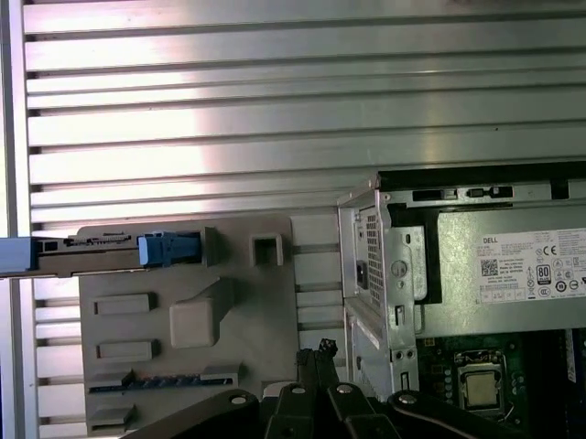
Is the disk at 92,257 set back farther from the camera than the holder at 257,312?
no
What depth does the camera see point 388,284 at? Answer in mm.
around 206 mm
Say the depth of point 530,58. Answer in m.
around 0.385 m
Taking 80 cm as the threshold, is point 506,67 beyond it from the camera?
no
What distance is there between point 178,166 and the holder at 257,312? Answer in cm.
around 17.1 cm
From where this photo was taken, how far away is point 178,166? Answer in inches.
around 14.8 in
